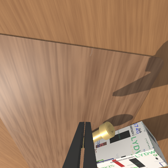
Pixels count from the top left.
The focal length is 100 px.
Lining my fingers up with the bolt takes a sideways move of 3 centimetres to the right.
